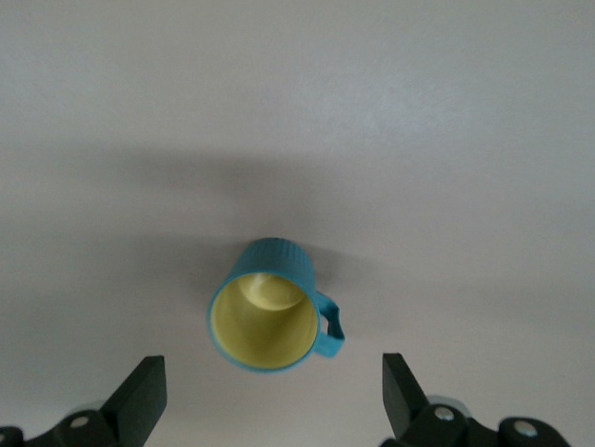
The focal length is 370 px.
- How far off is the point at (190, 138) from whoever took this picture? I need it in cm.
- about 32.4 centimeters
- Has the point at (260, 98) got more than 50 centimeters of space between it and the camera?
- no
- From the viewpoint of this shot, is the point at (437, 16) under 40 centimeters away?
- yes
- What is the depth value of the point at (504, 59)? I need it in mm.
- about 303 millimeters
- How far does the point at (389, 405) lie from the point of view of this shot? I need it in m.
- about 0.135 meters
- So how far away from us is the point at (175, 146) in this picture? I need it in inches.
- about 12.9 inches
